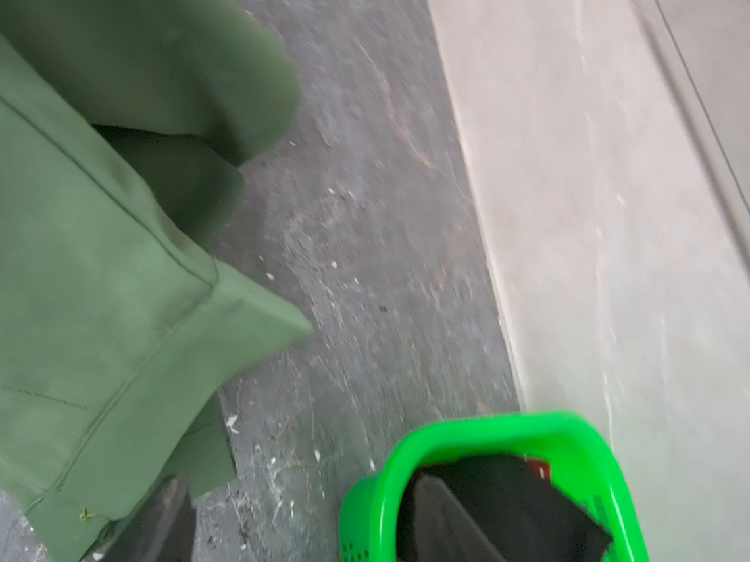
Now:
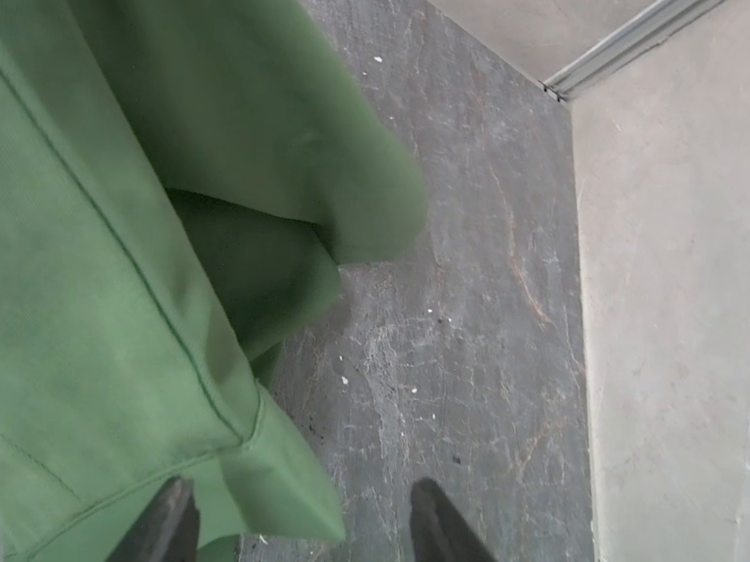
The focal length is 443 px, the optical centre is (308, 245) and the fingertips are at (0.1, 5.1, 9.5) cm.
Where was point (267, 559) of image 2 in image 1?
[243, 444]
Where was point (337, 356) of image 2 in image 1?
[257, 257]
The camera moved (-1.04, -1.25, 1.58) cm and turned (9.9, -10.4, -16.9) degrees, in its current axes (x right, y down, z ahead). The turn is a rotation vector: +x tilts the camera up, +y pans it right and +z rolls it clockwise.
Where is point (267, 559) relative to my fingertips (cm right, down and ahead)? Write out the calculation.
Match in image 1: (243, 444)
Lens distortion: small, but non-square pixels can throw off triangulation
Depth by eye ≈ 28.2 cm
Right of the camera ≈ -2.6 cm
Down from the camera ≈ 18.6 cm
Offset = (right, down, depth) − fingertips = (-2.6, 18.6, 28.2) − (0.1, 5.1, 9.5) = (-2.7, 13.5, 18.7) cm
If I closed now, would that point be between the fingertips? no
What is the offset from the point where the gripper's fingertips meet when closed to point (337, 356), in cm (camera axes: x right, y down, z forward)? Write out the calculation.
Match in image 1: (257, 257)
Lens distortion: small, but non-square pixels can throw off triangulation
Depth by eye ≈ 35.1 cm
Right of the camera ≈ 2.3 cm
Down from the camera ≈ 8.2 cm
Offset = (right, down, depth) − fingertips = (2.3, 8.2, 35.1) − (0.1, 5.1, 9.5) = (2.2, 3.1, 25.6) cm
If I closed now, would that point be between the fingertips? no
